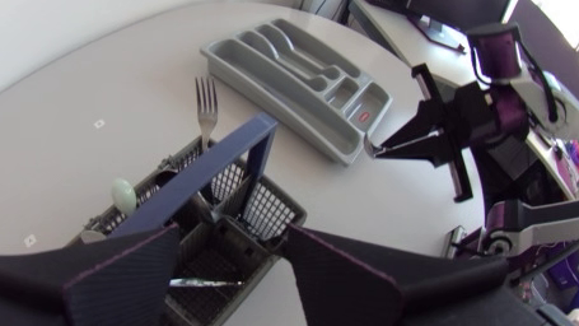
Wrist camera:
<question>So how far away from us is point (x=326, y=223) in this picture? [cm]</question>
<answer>43.9 cm</answer>
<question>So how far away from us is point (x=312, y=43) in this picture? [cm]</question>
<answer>68.2 cm</answer>
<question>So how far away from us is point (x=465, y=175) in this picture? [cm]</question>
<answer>28.0 cm</answer>
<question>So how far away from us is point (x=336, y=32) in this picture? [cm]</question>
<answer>85.3 cm</answer>
